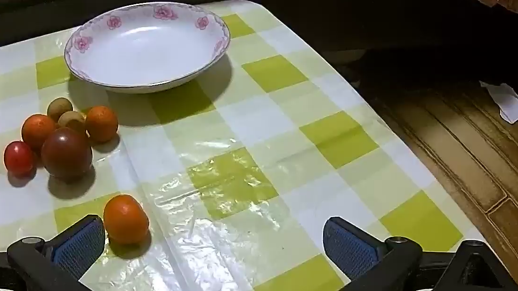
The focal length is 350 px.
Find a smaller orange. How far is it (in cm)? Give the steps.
Position in the image: (125, 220)
Opposite edges: (113, 197), (136, 243)
Apparent size = √((136 - 113)² + (243 - 197)²) = 51 px
True size ≈ 3.4 cm
Depth = focal length × true size / apparent size = 350 × 3.4 / 51 = 23.3 cm
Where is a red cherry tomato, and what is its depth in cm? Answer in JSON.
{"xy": [18, 155], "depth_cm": 25.5}
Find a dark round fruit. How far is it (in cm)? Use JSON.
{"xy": [65, 152], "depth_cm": 24.6}
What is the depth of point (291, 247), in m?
0.23
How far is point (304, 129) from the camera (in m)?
0.31
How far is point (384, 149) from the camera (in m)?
0.29
